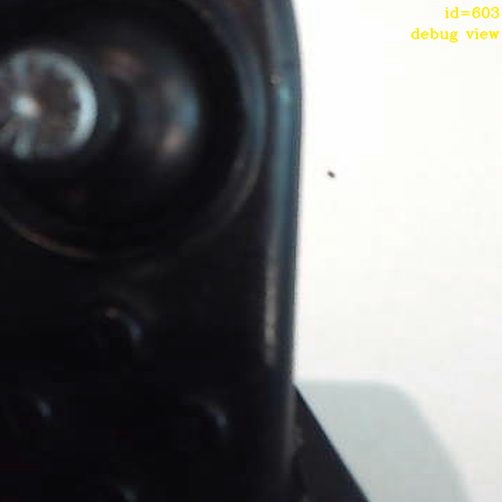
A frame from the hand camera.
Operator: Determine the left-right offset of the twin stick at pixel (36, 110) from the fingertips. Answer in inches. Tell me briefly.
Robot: Close to 0.4 inches left.
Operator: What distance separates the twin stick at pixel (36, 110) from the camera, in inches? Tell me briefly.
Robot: Its depth is about 2.7 inches.
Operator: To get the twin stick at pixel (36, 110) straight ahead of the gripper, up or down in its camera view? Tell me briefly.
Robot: Nudge it up.
